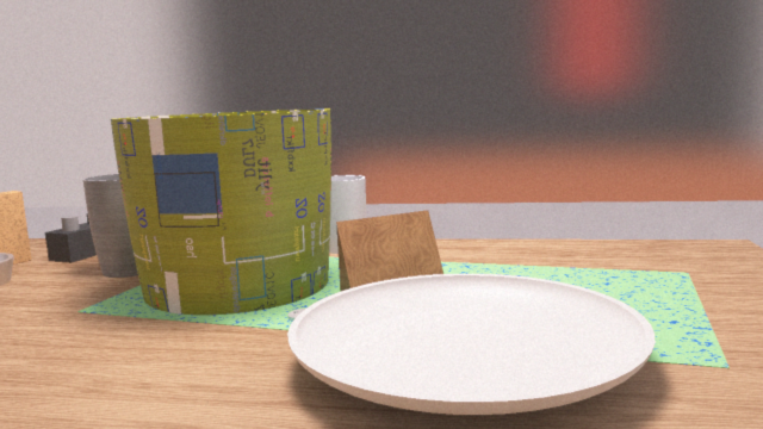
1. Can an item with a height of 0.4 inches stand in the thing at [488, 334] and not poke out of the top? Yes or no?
yes
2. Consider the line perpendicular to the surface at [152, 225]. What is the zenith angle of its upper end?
86 degrees
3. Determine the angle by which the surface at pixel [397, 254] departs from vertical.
25 degrees
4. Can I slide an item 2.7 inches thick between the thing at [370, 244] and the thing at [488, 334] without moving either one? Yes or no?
no
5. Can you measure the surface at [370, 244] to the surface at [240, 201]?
4.5 inches
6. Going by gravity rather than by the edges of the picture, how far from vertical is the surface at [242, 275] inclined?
5 degrees
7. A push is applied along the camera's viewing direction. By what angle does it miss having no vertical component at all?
10 degrees
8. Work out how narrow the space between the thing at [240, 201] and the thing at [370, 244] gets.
0.8 inches
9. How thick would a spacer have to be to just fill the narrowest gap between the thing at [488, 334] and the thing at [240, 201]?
2.7 inches
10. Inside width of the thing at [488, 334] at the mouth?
8.3 inches
